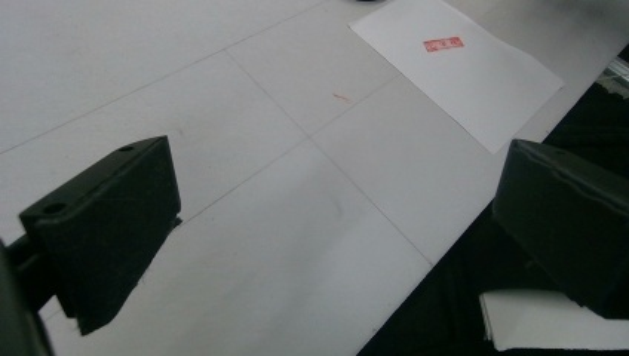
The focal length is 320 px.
Tell me how far into the scene the spot at pixel column 557, row 71 sits, measured from the camera. Report lengths in mm. Tell me briefly. Answer: Roughly 277 mm.
What's the distance from my viewpoint to the spot at pixel column 527, row 85 in mm? Answer in a sentence. Answer: The spot at pixel column 527, row 85 sits about 263 mm away.
depth check: the spot at pixel column 371, row 73 vs the spot at pixel column 534, row 180, which is farther
Answer in a sentence. Answer: The spot at pixel column 371, row 73 is the more distant one.
what depth is the spot at pixel column 595, row 51 at
Report lengths in mm. Answer in a sentence. Answer: It's about 298 mm away.
